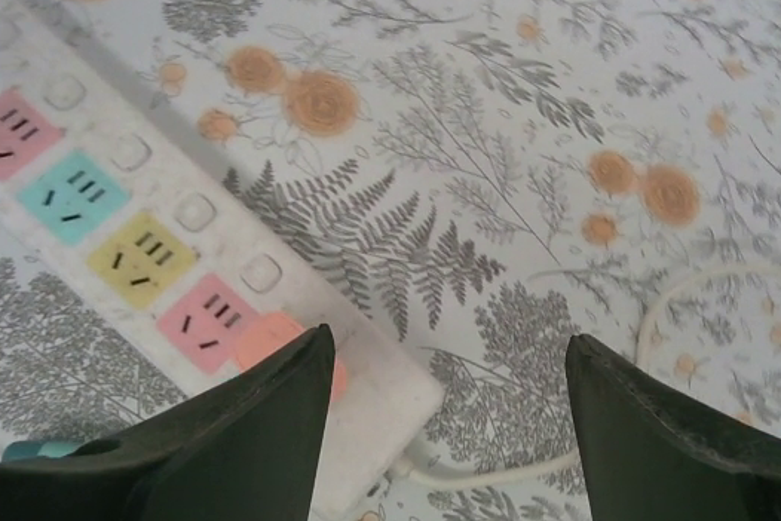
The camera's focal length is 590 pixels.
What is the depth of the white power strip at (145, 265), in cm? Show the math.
True span: about 7.6 cm
Edge pixels: (101, 315), (219, 185)
Span in the image = sqrt((219 - 101)^2 + (315 - 185)^2) = 176 px
Depth = focal length * true span / span in the image = 590 * 7.6 / 176 = 25.5 cm
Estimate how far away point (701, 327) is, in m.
0.345
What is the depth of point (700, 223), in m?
0.362
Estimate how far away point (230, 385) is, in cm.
10.3
